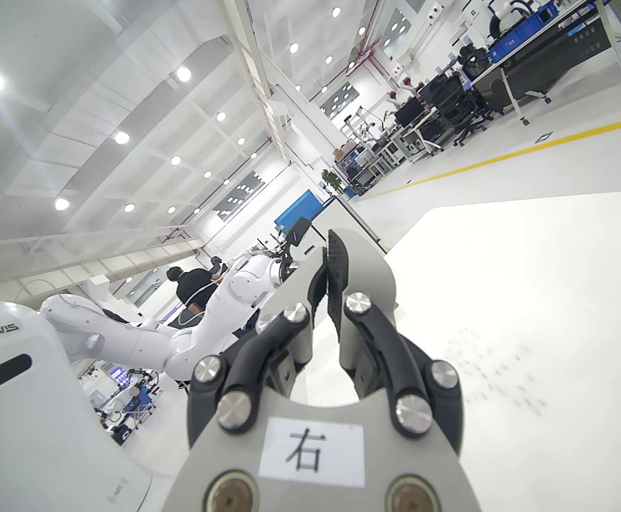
whats closer to the camera the spot at (541, 354) or the spot at (504, 329)
Answer:
the spot at (541, 354)
How far away from the viewer does the spot at (556, 340) sit? Round it. Spell it out.
Answer:
twenty-three centimetres
Please tell me the depth of the spot at (479, 141) as seen from the camera. Round it. Spell it out.
Answer:
three hundred twenty-three centimetres
Depth to the spot at (475, 170), please. Round it. Spell it out.
Answer:
two hundred sixty-two centimetres
